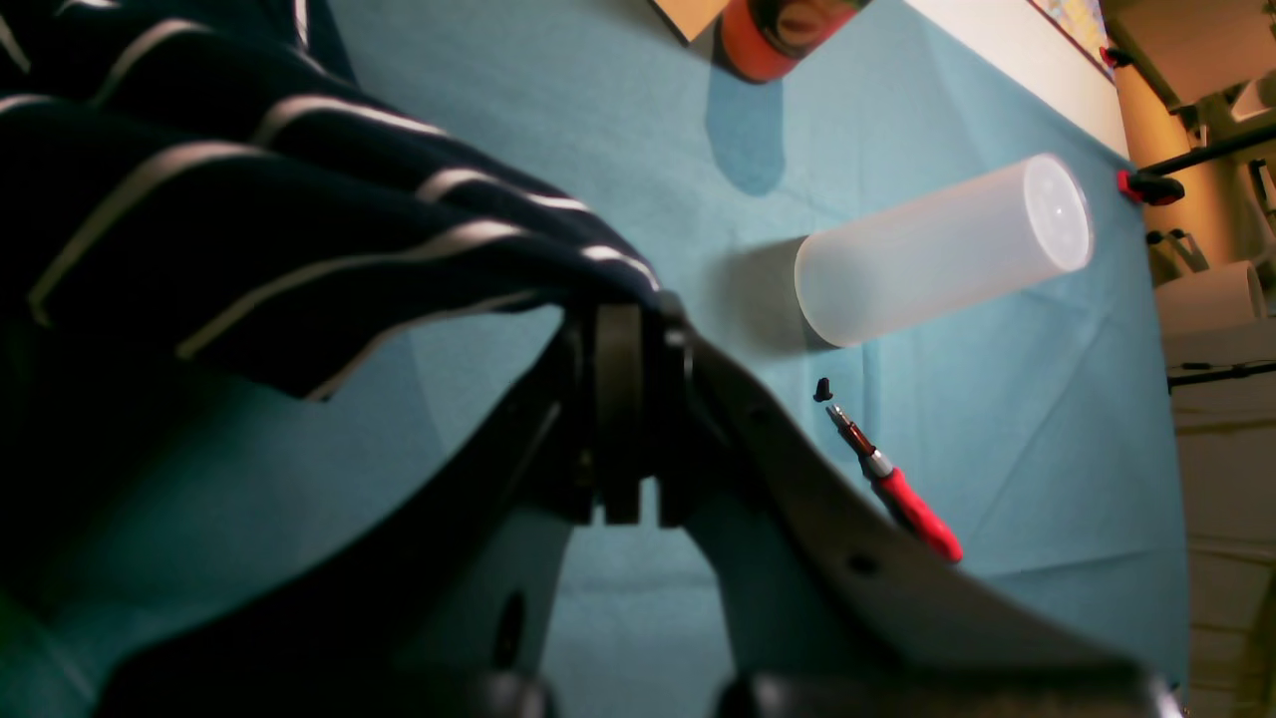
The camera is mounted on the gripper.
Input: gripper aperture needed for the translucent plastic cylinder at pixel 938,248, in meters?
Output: Around 0.064 m
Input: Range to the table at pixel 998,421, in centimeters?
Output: Around 47.1 cm
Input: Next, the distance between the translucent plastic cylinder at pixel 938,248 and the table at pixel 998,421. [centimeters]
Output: Around 26.6 cm
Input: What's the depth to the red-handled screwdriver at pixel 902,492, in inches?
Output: Around 14.6 in
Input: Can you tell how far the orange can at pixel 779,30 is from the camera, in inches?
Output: Around 12.9 in
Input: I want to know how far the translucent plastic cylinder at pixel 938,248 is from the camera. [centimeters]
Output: Around 28.5 cm
